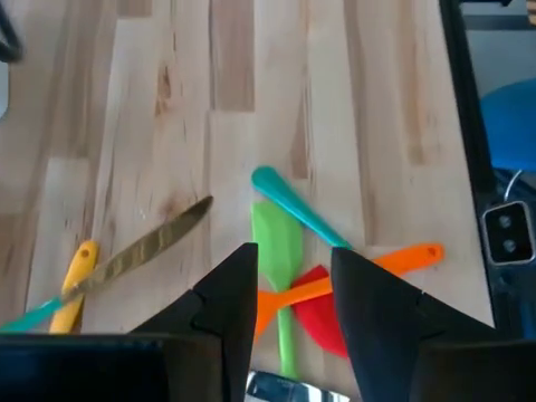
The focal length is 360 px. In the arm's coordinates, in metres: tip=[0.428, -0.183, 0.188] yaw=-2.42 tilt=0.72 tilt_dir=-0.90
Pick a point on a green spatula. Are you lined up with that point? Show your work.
Green spatula: at (277, 262)
Going straight down, the gripper lands at: (264, 311)
Error right in the image ≈ 0.010 m
Error up in the image ≈ 0.037 m
Image right, in the arm's axes = (cos(yaw), sin(yaw)) = (cos(-2.42), sin(-2.42)) = (-0.751, -0.661)
Image up, in the arm's axes = (-sin(yaw), cos(yaw)) = (0.661, -0.751)
Move = error right × image right + error up × image up = 0.010 × (-0.751, -0.661) + 0.037 × (0.661, -0.751) = (0.017, -0.034) m
Goal = tip + move = (0.428, -0.183) + (0.017, -0.034) = (0.445, -0.217) m
Distance to move = √(0.017² + (-0.034)²) = 0.038 m
Lined up (within 0.02 m)? 0.038 ≥ 0.02, so no
